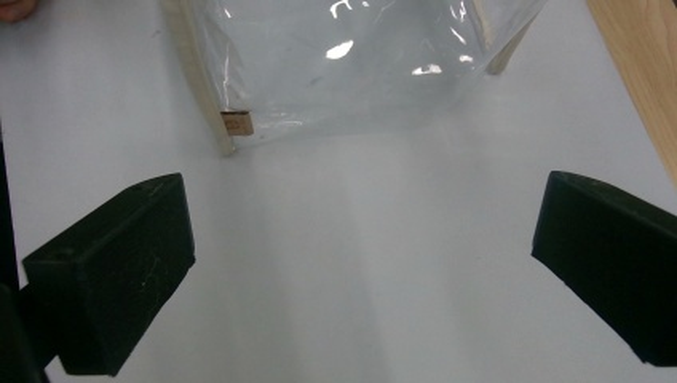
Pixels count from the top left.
Question: Which of the two, the small brown tag at (x=237, y=122) or the bag at (x=344, y=64), is further from the camera?
Answer: The bag

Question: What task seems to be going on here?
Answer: Possibly reaching for a clear plastic bag

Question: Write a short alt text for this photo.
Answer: Two dark gripper fingers are open over a pale surface, with a clear plastic bag at the top.

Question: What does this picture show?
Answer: It shows a gripper's two dark fingers spread apart above a whitish tabletop, with a shiny clear plastic bag with beige edges ahead of them and a strip of wood-look surface at the upper right.

